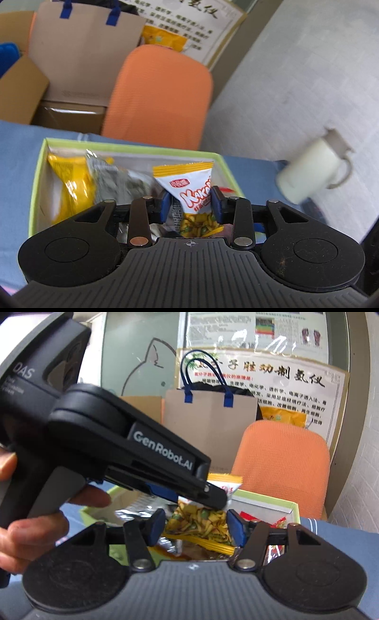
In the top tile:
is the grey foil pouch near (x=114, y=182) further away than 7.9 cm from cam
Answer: yes
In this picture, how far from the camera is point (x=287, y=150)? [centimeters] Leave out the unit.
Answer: 66.3
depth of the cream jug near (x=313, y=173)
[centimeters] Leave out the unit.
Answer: 43.9
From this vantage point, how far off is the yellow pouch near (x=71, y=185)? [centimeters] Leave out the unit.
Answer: 16.8
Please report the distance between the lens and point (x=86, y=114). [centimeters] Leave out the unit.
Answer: 59.1
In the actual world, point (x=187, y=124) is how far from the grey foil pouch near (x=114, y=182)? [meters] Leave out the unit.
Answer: 0.531
